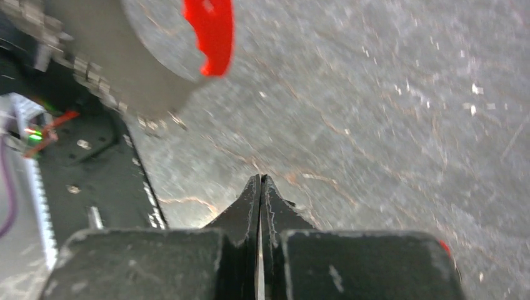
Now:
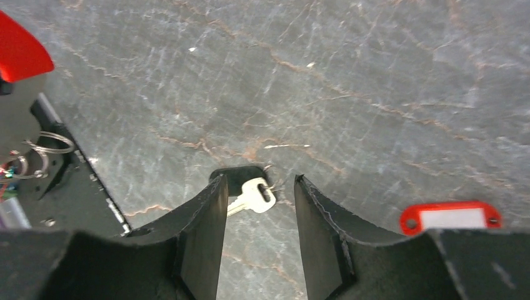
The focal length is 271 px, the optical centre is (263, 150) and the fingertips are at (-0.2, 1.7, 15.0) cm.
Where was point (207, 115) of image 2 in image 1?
[263, 141]
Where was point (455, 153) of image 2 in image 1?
[427, 208]
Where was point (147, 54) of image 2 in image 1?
[223, 85]
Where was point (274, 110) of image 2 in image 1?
[316, 153]
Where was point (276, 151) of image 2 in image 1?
[311, 179]
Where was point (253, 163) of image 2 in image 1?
[291, 184]
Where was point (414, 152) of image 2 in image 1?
[404, 202]
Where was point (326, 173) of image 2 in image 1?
[344, 202]
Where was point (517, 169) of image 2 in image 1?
[460, 226]
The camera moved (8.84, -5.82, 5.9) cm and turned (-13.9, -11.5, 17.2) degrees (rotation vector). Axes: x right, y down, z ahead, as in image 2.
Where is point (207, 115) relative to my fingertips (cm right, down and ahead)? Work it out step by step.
Same point in image 1: (263, 141)
Lens distortion: small
With the camera's turn undone = (263, 141) rotated by (13.9, 11.5, -17.2) degrees = (306, 65)
Disparity in x = 306 - 207 = 99 px
Pixels from centre = 306 - 263 = 43 px
Depth = (focal length * move right - pixels from centre * move ahead) / disparity = (271 * 8.84 - 43 * 5.9) / 99 = (2395.64 - 253.7) / 99 = 2141.94 / 99 = 21.6 cm
Right of the camera = (x - centre x) * depth / focal length = (207 - 263) * 21.6 / 271 = -4.5 cm
Down from the camera = (y - centre y) * depth / focal length = (115 - 150) * 21.6 / 271 = -2.8 cm
From the fingertips = (right, down, depth) - fingertips = (-4.5, -2.8, 21.6) - (-0.2, 1.7, 15.0) = (-4.3, -4.5, 6.6) cm
Would the fingertips close on that exact spot? no
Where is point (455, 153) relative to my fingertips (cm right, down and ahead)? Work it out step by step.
Same point in image 1: (427, 208)
Lens distortion: small
With the camera's turn undone = (427, 208) rotated by (13.9, 11.5, -17.2) degrees = (514, 78)
Disparity in y = 78 - 153 = -75 px
Pixels from centre = 78 - 150 = -72 px
Depth = (focal length * move down - pixels from centre * move ahead) / disparity = (271 * (-5.82) - (-72) * 5.9) / (-75) = (-1577.22 - (-424.8)) / (-75) = -1152.42 / (-75) = 15.4 cm
Right of the camera = (x - centre x) * depth / focal length = (455 - 263) * 15.4 / 271 = 10.9 cm
Down from the camera = (y - centre y) * depth / focal length = (153 - 150) * 15.4 / 271 = 0.2 cm
From the fingertips = (right, down, depth) - fingertips = (10.9, 0.2, 15.4) - (-0.2, 1.7, 15.0) = (11.1, -1.5, 0.4) cm
Would the fingertips close on that exact spot? no
